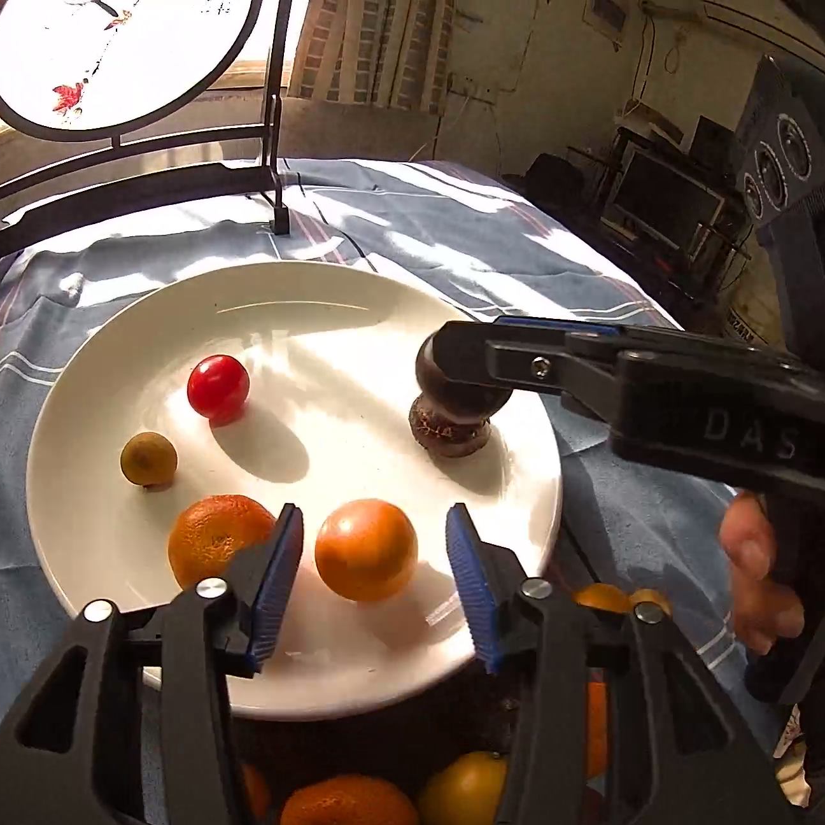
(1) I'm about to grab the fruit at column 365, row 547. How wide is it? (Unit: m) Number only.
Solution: 0.035
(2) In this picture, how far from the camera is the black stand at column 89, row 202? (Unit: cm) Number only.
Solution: 28.9
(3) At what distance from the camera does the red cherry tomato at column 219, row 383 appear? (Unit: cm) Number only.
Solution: 17.7
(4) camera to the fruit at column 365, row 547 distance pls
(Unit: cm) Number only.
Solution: 12.2
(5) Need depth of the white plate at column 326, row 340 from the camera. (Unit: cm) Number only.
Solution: 24.3
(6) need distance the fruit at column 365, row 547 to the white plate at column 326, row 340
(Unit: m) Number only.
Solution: 0.154
